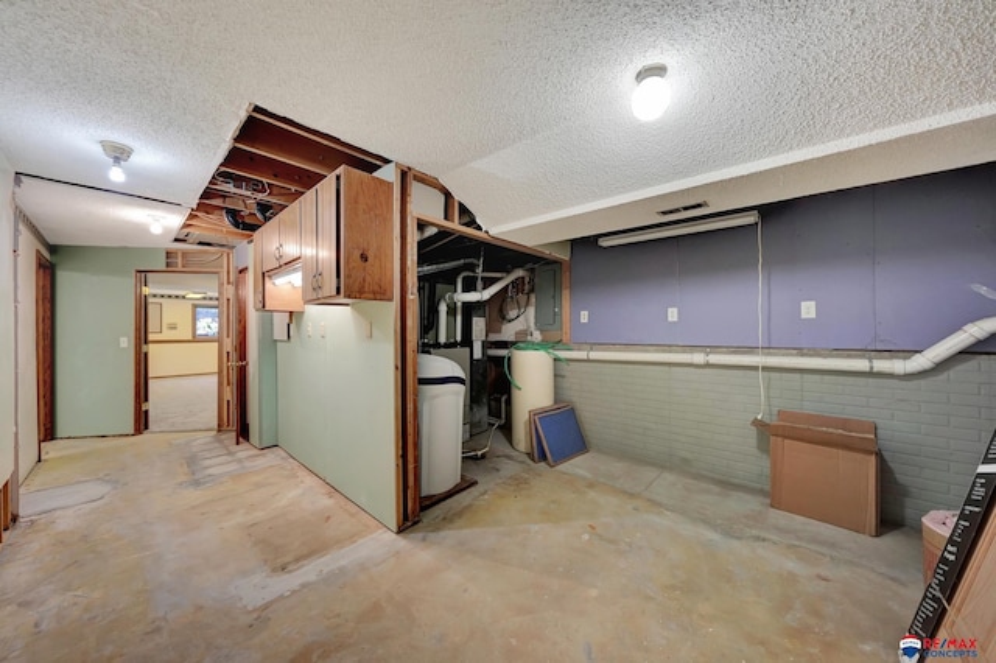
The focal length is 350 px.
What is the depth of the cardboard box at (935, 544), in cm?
165.4
